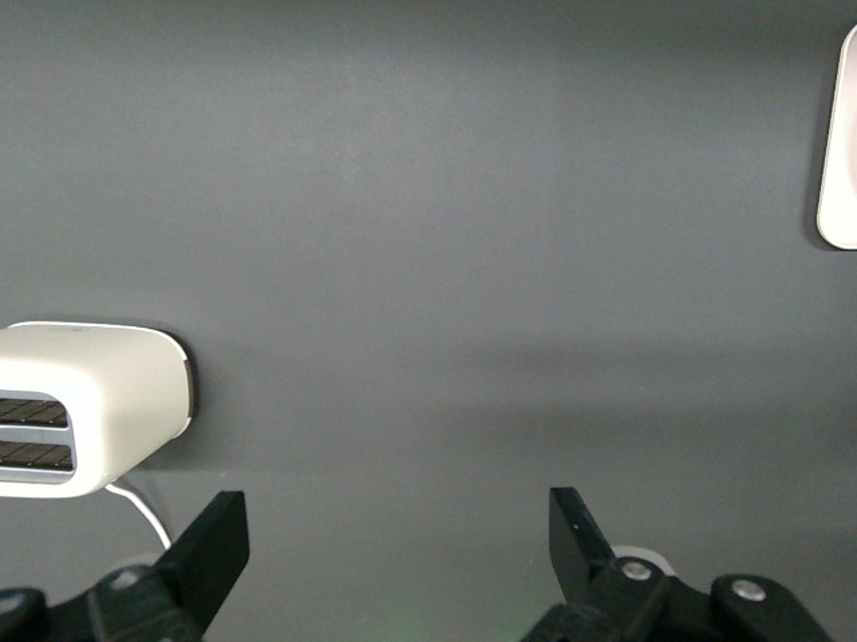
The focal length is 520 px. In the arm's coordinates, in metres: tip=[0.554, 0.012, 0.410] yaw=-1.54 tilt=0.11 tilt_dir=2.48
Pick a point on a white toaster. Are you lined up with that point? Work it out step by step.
White toaster: pixel (87, 408)
Spot straight below the gripper: (450, 316)
Gap right in the picture ~ -0.318 m
Gap up in the picture ~ -0.055 m
Picture right, in the arm's axes = (cos(yaw), sin(yaw)) = (cos(-1.54), sin(-1.54)) = (0.031, -1.000)
Picture up, in the arm's axes = (-sin(yaw), cos(yaw)) = (1.000, 0.031)
Move = gap right * picture right + gap up * picture up = -0.318 * (0.031, -1.000) + (-0.055) * (1.000, 0.031) = (-0.065, 0.316) m
New position = tip + move = (0.554, 0.012) + (-0.065, 0.316) = (0.489, 0.328) m
Distance to move = sqrt((-0.065)**2 + 0.316**2) = 0.323 m
Lined up (within 0.02 m)? 0.323 >= 0.02, so no
